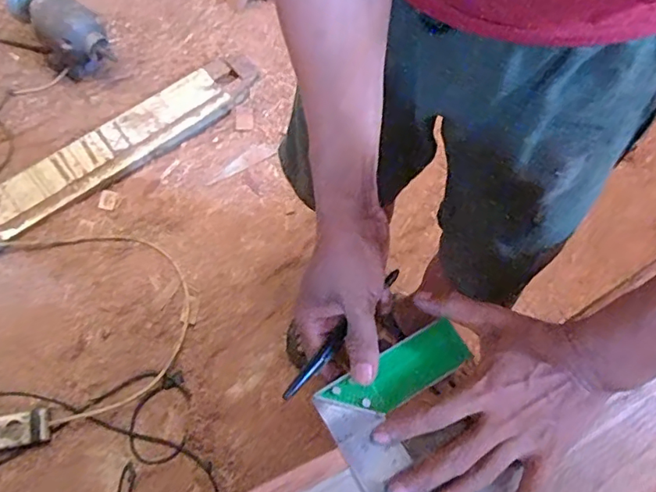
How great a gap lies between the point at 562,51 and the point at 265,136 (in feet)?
3.394

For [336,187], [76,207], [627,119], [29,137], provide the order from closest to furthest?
[336,187] < [627,119] < [76,207] < [29,137]

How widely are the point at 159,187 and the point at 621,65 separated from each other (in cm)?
109.1

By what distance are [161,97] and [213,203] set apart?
34.1cm

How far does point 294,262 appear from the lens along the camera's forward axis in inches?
49.92

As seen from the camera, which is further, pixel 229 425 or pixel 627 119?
pixel 229 425

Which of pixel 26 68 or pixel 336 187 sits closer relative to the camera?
pixel 336 187

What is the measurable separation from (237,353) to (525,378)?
2.941 ft

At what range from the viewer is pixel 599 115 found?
1.585 ft

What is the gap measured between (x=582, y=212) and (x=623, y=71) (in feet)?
0.610

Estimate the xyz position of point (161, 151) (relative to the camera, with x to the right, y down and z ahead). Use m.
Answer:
(-0.434, -0.244, 1.350)

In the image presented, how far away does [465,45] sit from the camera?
458 mm

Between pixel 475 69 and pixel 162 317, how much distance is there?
3.029ft

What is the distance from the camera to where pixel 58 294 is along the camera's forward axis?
3.923 ft

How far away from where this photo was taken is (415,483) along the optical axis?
0.360 meters

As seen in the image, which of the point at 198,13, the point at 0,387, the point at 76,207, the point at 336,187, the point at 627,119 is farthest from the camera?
the point at 198,13

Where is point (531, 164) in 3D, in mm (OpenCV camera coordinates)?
(200, -81, 529)

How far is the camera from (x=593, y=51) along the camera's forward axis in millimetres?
433

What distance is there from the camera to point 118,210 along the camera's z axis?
127.5cm

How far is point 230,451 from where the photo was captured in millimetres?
1119

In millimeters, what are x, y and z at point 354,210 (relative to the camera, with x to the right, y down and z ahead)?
(19, -26, 387)

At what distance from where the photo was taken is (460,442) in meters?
0.366

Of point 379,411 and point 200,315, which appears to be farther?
point 200,315
